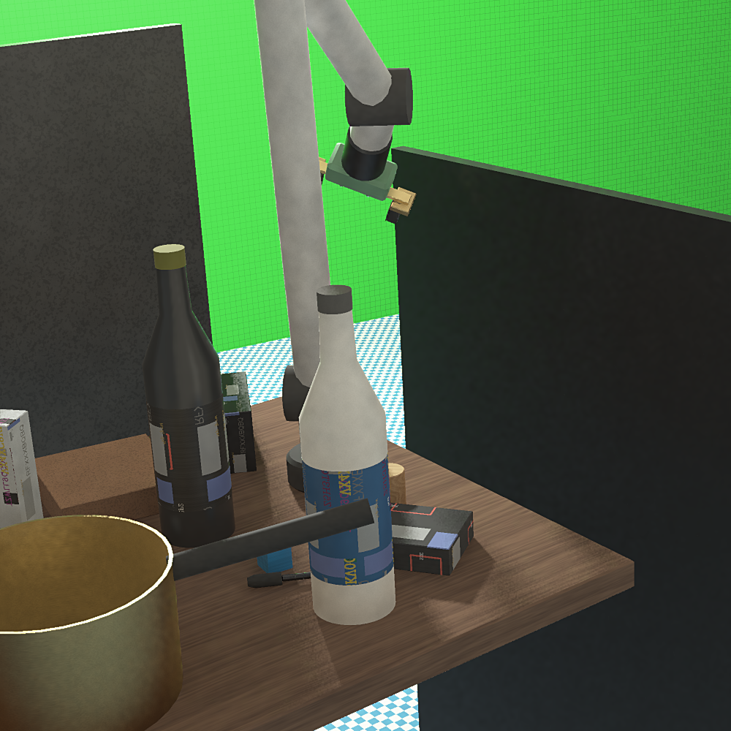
the bottle located at [346, 473] / the plug located at [274, 579] distance: 0.6 feet.
farther from camera (the bottle located at [346, 473] vs the spot at pixel [444, 428]): The spot at pixel [444, 428].
closer to viewer the spot at pixel [626, 357] vs the plug located at [274, 579]: The plug located at [274, 579].
3D distance between the spot at pixel [85, 507] and the box located at [100, 480]: 0.2 feet.
camera depth of the spot at pixel [85, 507]: 4.8 feet.
